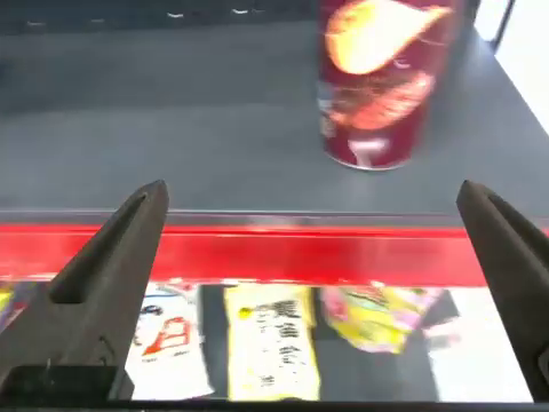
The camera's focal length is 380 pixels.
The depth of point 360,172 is 292 mm.
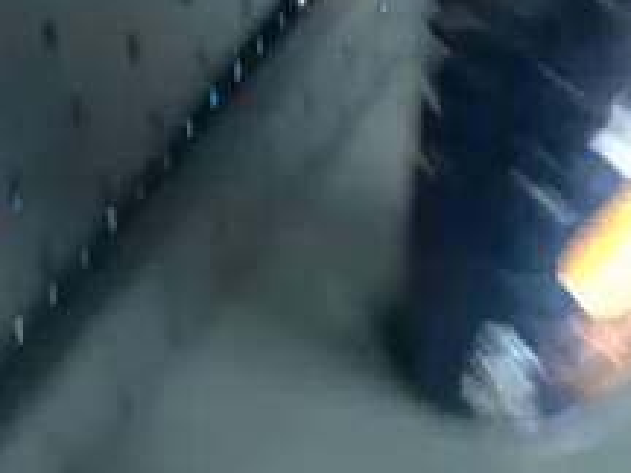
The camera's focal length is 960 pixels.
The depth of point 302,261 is 312 mm.
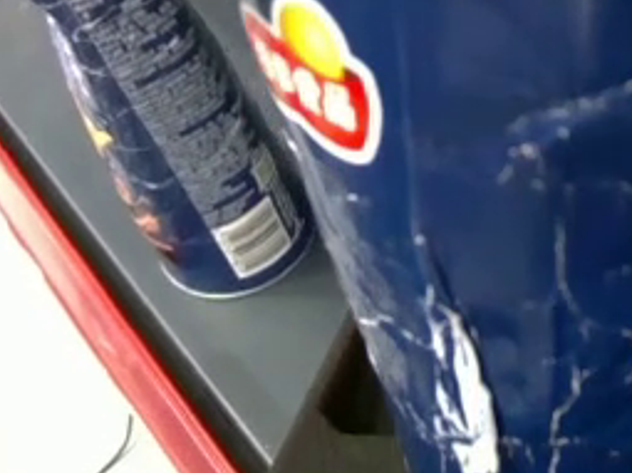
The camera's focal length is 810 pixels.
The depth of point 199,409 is 339 mm.
